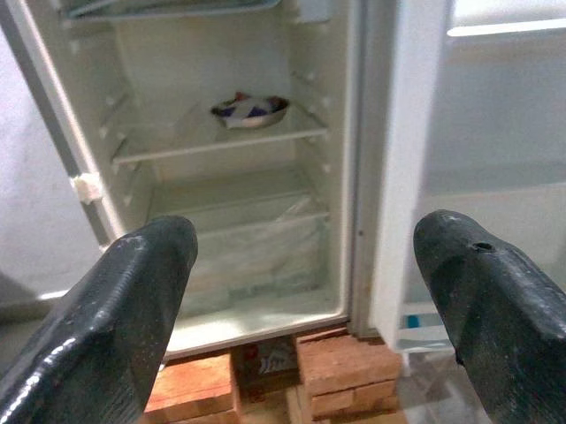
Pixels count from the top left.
distance camera to the drawer located at column 248, row 247: 0.78 metres
far object the point at column 416, row 144 vs the small bowl located at column 250, row 109: the small bowl located at column 250, row 109
lens-to-point at column 334, row 198 distance: 0.71 metres
estimated 3D distance, the small bowl located at column 250, row 109 to the drawer located at column 248, row 247: 0.29 metres
camera depth of the point at column 282, row 374: 0.98 metres
viewer distance to the point at column 163, row 183: 0.94 metres
camera range to the point at column 360, row 331: 0.81 metres
distance camera to the point at column 288, row 186: 0.91 metres
